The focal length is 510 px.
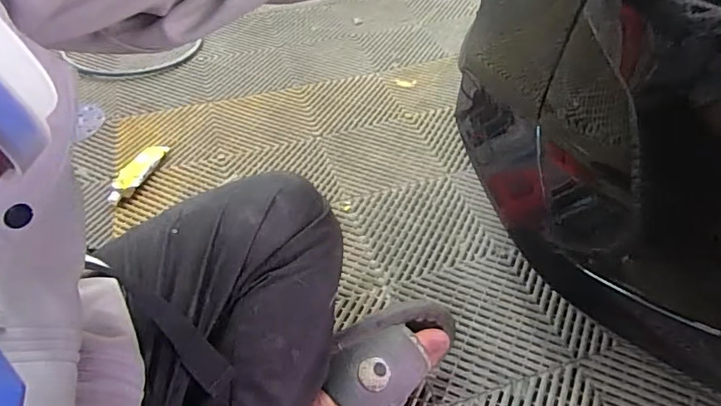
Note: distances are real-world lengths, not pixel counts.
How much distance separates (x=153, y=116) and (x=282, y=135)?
275 mm

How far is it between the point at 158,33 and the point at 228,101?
0.83 m

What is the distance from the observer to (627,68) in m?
0.39

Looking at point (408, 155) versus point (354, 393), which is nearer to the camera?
point (354, 393)

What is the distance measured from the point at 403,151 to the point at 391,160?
40 mm

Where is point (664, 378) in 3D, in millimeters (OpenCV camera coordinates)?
(408, 235, 682)

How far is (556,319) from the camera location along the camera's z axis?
767 mm

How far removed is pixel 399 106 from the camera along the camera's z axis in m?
1.17

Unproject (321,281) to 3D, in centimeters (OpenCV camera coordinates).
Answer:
(-4.4, 8.9, 57.5)

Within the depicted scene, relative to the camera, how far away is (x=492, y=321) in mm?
771

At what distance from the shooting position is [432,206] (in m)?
0.94

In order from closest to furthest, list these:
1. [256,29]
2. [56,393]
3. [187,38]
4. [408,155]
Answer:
[56,393] → [187,38] → [408,155] → [256,29]

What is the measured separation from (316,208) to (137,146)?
1.943ft

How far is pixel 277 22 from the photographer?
1.40m

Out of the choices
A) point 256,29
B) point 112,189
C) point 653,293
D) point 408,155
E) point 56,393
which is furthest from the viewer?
point 256,29

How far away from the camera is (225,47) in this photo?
4.296 ft

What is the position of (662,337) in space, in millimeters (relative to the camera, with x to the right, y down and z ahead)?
(255, 113, 428)

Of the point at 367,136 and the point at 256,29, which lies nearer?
the point at 367,136

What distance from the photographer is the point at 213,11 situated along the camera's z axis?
13.55 inches

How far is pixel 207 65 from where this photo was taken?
124.1 cm

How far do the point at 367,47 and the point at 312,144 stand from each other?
0.43m

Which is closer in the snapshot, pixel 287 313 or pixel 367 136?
pixel 287 313

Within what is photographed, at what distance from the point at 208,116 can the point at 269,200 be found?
2.026 ft
